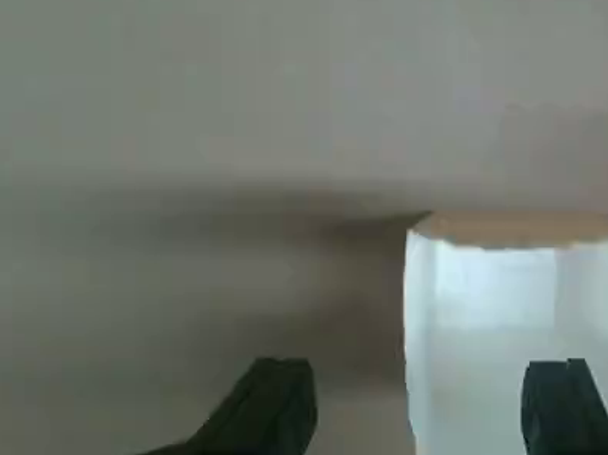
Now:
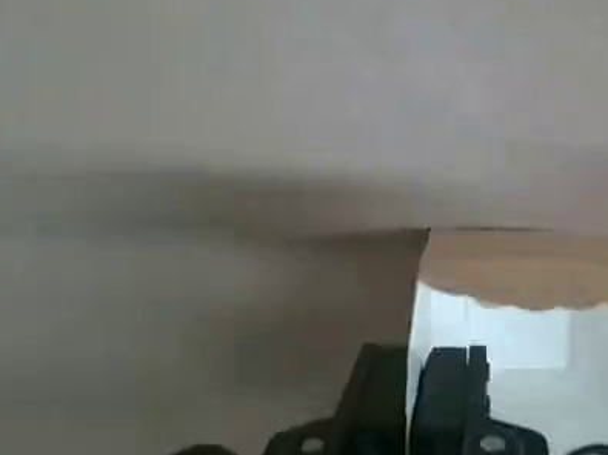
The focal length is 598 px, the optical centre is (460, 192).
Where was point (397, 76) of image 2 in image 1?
[397, 75]
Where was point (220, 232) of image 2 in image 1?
[249, 230]
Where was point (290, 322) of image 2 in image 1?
[317, 306]
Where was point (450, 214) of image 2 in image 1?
[455, 198]
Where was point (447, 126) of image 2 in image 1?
[445, 117]
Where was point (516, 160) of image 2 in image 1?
[512, 143]
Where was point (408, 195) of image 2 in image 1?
[415, 183]
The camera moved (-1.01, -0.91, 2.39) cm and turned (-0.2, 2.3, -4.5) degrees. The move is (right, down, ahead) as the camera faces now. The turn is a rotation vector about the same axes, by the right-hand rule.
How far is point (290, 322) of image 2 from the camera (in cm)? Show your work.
Same point in image 1: (317, 306)
Lens distortion: small
Corrected for the turn = (317, 306) rotated by (0.2, -2.3, 4.5) degrees = (283, 292)
Parallax in y = 292 - 322 = -30 px
Pixels from centre = 292 - 192 = 100 px
Depth = (focal length * move down - pixels from centre * move ahead) / parallax = (598 * (-0.91) - 100 * 2.39) / (-30) = (-544.18 - 239) / (-30) = -783.18 / (-30) = 26.1 cm
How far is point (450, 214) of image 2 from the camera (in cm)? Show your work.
Same point in image 1: (455, 198)
Lens distortion: small
Corrected for the turn = (455, 198) rotated by (0.2, -2.3, 4.5) degrees = (431, 195)
Parallax in x = 431 - 450 = -19 px
Pixels from centre = 431 - 460 = -29 px
Depth = (focal length * move right - pixels from centre * move ahead) / parallax = (598 * (-1.01) - (-29) * 2.39) / (-19) = (-603.98 - (-69.31)) / (-19) = -534.67 / (-19) = 28.1 cm
